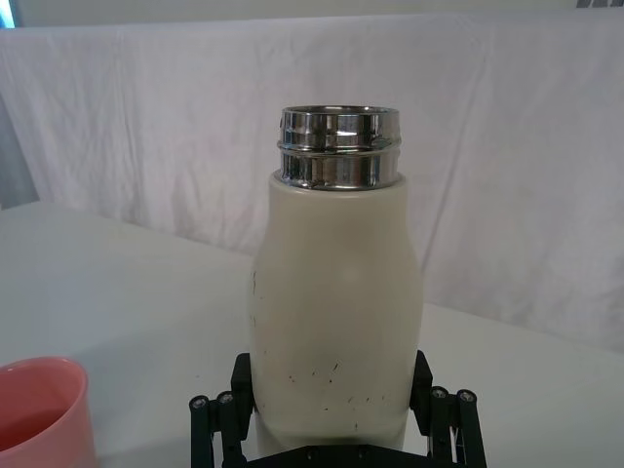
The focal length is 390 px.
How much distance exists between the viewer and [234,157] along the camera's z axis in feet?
1.921

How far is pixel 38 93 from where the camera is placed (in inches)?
29.15

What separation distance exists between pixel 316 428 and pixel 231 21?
0.552 meters

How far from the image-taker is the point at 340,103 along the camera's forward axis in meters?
0.478

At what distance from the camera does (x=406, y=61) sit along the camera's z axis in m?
0.431

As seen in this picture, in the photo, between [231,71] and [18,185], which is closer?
[231,71]

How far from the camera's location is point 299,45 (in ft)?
1.587

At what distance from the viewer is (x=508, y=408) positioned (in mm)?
299

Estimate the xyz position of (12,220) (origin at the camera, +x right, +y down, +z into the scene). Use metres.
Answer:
(-0.527, -0.034, 0.661)

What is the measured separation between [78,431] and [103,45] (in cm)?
64.5

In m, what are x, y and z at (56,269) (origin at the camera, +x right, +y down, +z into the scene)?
(-0.338, 0.038, 0.496)

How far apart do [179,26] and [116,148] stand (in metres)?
0.257

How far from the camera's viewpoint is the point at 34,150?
2.651ft

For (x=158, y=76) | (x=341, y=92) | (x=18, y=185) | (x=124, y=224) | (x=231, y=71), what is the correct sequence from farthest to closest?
(x=18, y=185) > (x=124, y=224) > (x=158, y=76) > (x=231, y=71) > (x=341, y=92)

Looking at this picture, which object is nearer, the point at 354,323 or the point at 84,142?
the point at 354,323

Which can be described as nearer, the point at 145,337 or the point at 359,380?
the point at 359,380

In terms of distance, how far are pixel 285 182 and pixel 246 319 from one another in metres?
0.311

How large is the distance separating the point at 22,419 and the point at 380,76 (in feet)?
1.469

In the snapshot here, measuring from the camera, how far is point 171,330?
0.385m

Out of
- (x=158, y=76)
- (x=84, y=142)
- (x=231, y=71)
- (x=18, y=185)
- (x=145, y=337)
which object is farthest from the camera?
(x=18, y=185)

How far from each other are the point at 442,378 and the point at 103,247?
19.55 inches

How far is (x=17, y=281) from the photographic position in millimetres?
466

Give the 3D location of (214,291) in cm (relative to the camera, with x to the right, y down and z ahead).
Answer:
(-12.0, 6.1, 46.0)
